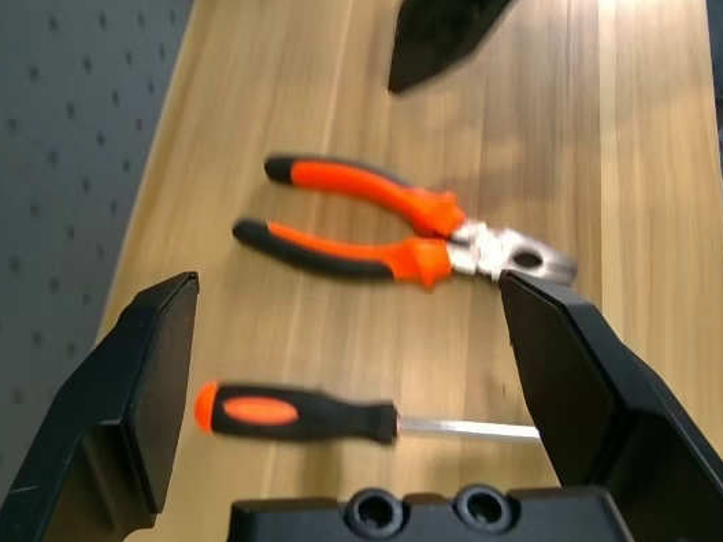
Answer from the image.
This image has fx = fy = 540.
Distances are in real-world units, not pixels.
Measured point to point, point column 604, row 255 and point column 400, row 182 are 10.0 cm apart.
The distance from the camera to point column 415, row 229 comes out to 26.7 cm.
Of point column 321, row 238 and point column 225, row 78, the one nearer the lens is point column 321, row 238.
